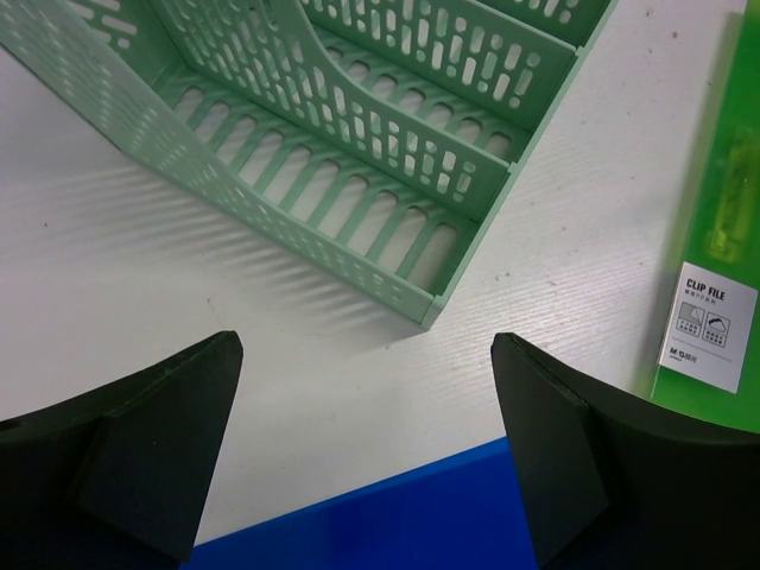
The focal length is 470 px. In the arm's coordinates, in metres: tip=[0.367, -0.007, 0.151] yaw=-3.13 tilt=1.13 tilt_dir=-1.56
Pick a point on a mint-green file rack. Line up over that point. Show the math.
Mint-green file rack: at (356, 143)
Spot straight below the gripper: (377, 374)
Gap right in the image: about -0.012 m
Gap up in the image: about 0.146 m
Image right, in the arm's axes = (cos(yaw), sin(yaw)) = (cos(-3.13), sin(-3.13)) = (-1.000, -0.012)
Image up, in the arm's axes = (-sin(yaw), cos(yaw)) = (0.012, -1.000)
Move = gap right * image right + gap up * image up = -0.012 * (-1.000, -0.012) + 0.146 * (0.012, -1.000) = (0.014, -0.146) m
Target = tip + move = (0.367, -0.007) + (0.014, -0.146) = (0.381, -0.153) m
Length of the move = sqrt(0.014^2 + (-0.146)^2) = 0.147 m
Lined up before the move (within 0.02 m)? 0.147 >= 0.02, so no
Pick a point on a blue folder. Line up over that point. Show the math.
Blue folder: at (392, 517)
Spot straight below the gripper: (377, 374)
Gap right in the image: about 0.008 m
Gap up in the image: about -0.083 m
Image right, in the arm's axes = (cos(yaw), sin(yaw)) = (cos(-3.13), sin(-3.13)) = (-1.000, -0.012)
Image up, in the arm's axes = (-sin(yaw), cos(yaw)) = (0.012, -1.000)
Move = gap right * image right + gap up * image up = 0.008 * (-1.000, -0.012) + (-0.083) * (0.012, -1.000) = (-0.009, 0.083) m
Target = tip + move = (0.367, -0.007) + (-0.009, 0.083) = (0.358, 0.076) m
Length of the move = sqrt((-0.009)^2 + 0.083^2) = 0.083 m
Lined up before the move (within 0.02 m)? 0.083 >= 0.02, so no
